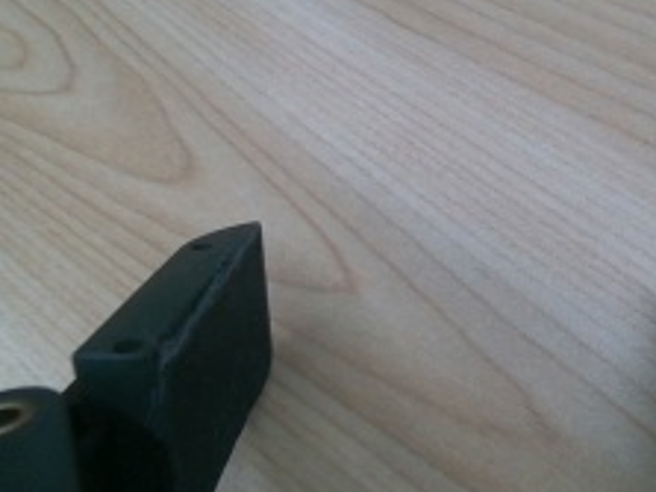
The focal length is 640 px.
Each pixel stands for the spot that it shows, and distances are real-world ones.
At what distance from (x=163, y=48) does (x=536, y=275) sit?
9.4 centimetres

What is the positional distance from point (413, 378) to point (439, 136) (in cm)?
4.8

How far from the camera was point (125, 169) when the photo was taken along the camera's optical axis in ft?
0.43

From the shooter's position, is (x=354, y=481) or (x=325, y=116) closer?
(x=354, y=481)

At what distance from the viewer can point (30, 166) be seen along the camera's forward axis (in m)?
0.13

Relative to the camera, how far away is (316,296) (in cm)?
11.2

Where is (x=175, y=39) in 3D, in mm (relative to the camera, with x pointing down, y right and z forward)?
(-45, -33, 146)

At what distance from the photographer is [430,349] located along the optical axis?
0.344ft

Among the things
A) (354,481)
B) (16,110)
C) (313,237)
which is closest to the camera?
(354,481)

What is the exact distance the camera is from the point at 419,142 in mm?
124

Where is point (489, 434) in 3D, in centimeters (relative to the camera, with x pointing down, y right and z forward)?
(2.9, 2.5, 9.7)

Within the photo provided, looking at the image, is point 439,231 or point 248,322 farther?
point 439,231

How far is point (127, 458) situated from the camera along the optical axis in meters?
0.07

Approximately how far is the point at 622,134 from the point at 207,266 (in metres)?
0.09

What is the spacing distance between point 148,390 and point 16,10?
0.416 ft

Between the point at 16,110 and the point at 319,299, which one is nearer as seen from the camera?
the point at 319,299

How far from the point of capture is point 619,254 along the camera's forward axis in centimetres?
10.7

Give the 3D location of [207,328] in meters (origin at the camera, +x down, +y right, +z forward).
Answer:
(0.009, -0.013, 0.073)

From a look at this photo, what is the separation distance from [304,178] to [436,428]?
0.173ft

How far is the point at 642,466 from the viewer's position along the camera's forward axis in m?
0.09

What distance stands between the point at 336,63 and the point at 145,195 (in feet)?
0.15

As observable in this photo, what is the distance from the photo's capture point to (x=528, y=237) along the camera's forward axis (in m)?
0.11

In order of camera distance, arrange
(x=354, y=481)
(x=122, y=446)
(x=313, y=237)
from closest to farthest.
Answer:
1. (x=122, y=446)
2. (x=354, y=481)
3. (x=313, y=237)
